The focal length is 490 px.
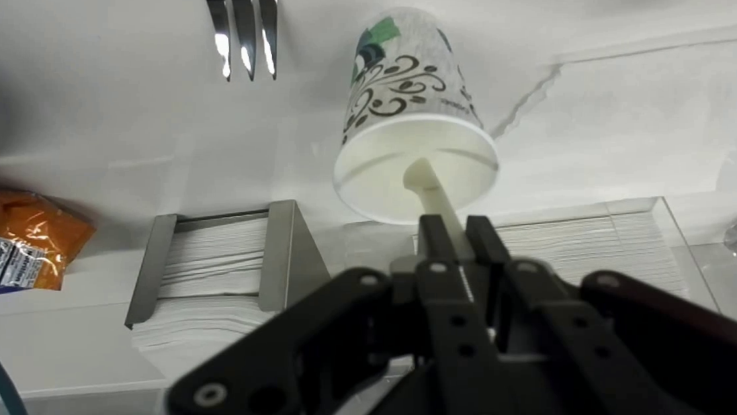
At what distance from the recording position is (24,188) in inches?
16.91

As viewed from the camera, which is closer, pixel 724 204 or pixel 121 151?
pixel 121 151

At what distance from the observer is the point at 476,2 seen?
0.303m

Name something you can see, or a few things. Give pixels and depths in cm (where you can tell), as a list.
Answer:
- paper cup [405, 86]
- plastic knife [440, 204]: 18.9 cm

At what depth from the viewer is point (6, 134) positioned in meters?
0.378

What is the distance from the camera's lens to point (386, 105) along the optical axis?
226 mm

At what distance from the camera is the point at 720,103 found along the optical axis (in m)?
0.379

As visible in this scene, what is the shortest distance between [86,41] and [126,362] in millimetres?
450

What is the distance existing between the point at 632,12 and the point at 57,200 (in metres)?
0.491

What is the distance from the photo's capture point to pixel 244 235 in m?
0.460

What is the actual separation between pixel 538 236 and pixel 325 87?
0.281 meters

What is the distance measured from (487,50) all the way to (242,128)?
194 millimetres

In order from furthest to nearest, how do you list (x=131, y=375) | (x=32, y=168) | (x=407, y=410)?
(x=131, y=375), (x=32, y=168), (x=407, y=410)

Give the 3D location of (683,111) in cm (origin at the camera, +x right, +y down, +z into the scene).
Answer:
(24.9, -7.6, 38.5)

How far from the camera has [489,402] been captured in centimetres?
7.4

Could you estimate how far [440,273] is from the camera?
0.125m

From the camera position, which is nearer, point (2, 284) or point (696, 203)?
point (2, 284)

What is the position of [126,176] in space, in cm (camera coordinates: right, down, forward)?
(-21.2, -2.7, 42.3)
